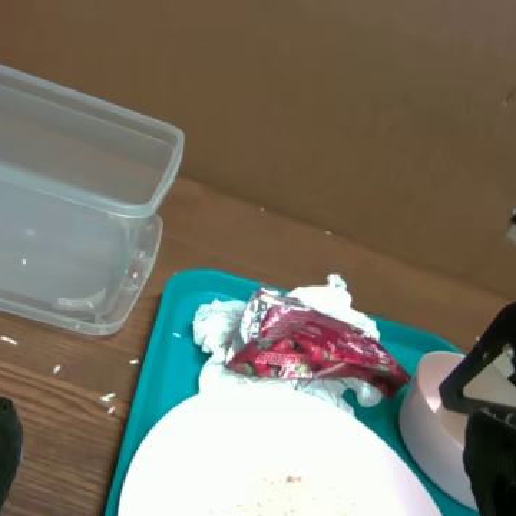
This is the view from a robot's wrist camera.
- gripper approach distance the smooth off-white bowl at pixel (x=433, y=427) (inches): 5.9
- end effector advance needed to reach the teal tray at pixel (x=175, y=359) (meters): 0.196
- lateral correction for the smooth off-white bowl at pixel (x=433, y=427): right
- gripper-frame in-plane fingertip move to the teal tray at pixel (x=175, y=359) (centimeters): left by 5.0; down by 13.7
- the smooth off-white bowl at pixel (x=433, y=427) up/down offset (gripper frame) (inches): down by 6.2
